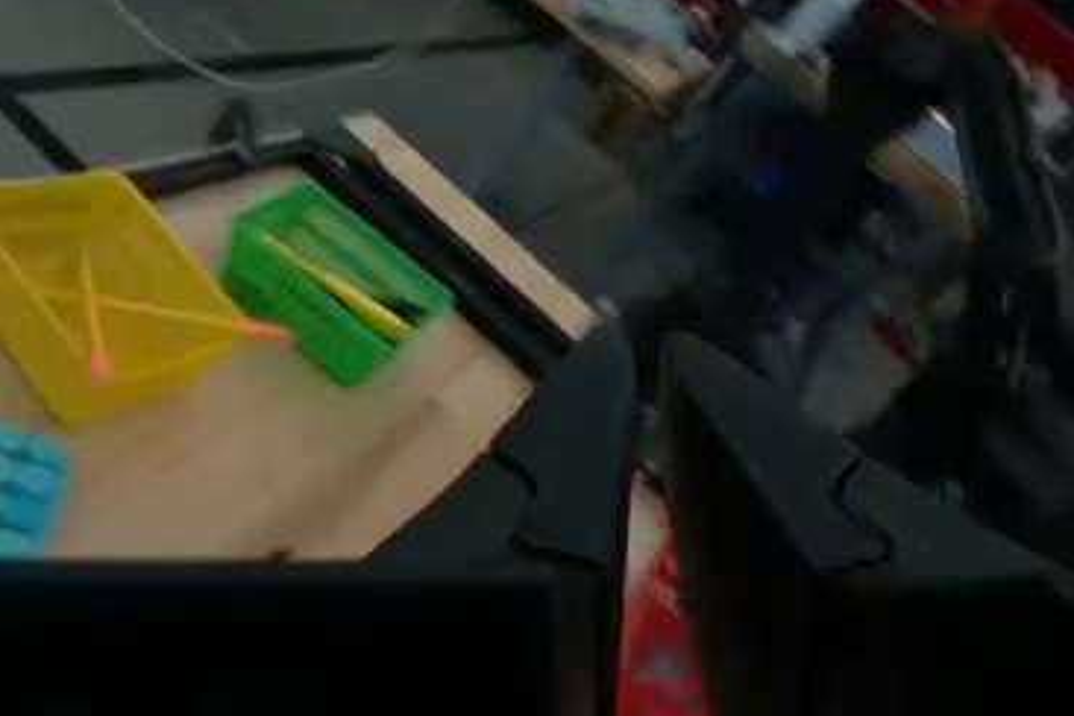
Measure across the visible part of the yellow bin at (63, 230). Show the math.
Actual size ≈ 11.8 cm
Edge pixels: (1, 336), (160, 221)
Size in pixels = sqrt((160 - 1)^2 + (336 - 221)^2) = 196 px
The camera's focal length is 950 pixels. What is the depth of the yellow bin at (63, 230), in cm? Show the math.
Distance from the camera = focal length * actual size / size in pixels = 950 * 11.8 / 196 = 57.2 cm
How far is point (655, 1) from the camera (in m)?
2.357
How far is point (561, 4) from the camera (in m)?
2.297
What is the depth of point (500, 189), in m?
3.032
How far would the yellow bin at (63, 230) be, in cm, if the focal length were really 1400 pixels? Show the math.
Distance from the camera = focal length * actual size / size in pixels = 1400 * 11.8 / 196 = 84.3 cm
